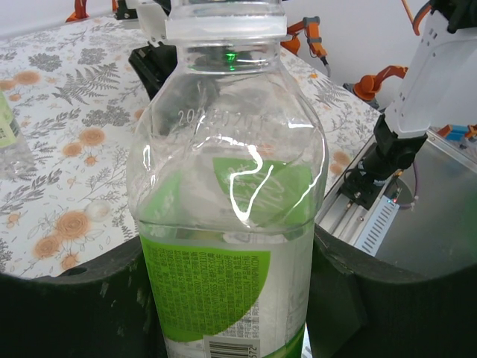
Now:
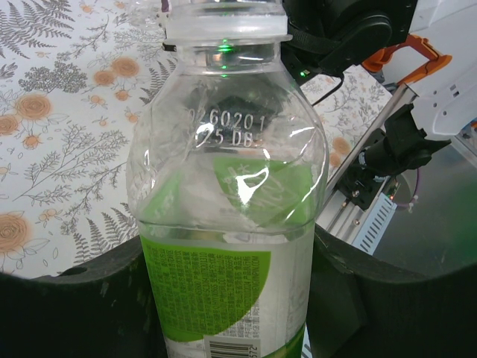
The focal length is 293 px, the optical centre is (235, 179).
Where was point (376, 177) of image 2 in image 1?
[375, 181]
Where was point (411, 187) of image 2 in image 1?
[412, 190]
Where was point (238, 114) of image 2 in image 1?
moved
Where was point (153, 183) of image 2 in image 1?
moved
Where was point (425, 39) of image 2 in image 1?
[406, 68]
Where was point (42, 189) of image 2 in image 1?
[98, 193]
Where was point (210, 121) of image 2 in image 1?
moved
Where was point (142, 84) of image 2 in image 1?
hidden
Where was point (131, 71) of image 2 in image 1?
hidden
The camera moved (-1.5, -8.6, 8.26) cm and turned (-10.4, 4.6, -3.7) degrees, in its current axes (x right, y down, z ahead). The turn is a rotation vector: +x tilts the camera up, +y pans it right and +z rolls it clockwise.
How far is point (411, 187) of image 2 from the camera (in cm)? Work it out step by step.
In image 1: (412, 190)
Lens distortion: small
Without the rotation = (412, 190) rotated by (10.4, -4.6, 3.7) degrees = (383, 148)
Shift in y = 148 - 187 = -39 px
Pixels from centre = 148 - 179 = -31 px
Depth = (focal length * move down - pixels from centre * move ahead) / shift = (293 * (-8.6) - (-31) * 8.26) / (-39) = (-2519.8 - (-256.06)) / (-39) = -2263.74 / (-39) = 58.0 cm
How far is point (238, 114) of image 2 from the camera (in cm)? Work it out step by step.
In image 1: it moved, so can't triangulate
Depth by eye ≈ 7.3 cm
